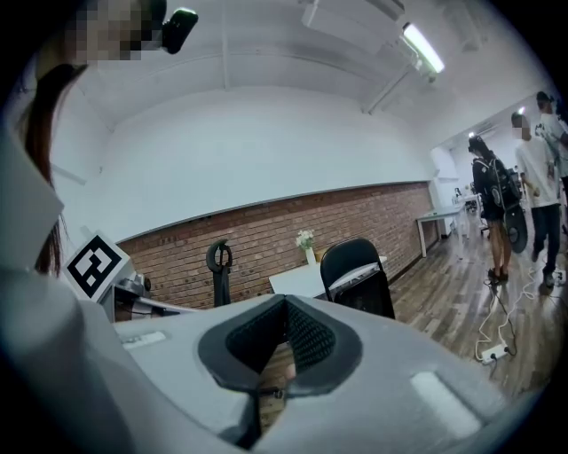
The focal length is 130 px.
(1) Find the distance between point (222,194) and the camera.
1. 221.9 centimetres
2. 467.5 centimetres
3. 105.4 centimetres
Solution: 3.
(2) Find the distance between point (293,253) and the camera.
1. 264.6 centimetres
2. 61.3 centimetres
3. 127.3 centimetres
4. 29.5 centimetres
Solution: 3.
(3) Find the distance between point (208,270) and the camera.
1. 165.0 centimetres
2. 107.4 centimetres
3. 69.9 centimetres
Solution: 2.
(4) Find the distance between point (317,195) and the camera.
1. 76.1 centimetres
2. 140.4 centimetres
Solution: 2.
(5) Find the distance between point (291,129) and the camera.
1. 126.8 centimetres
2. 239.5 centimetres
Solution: 1.
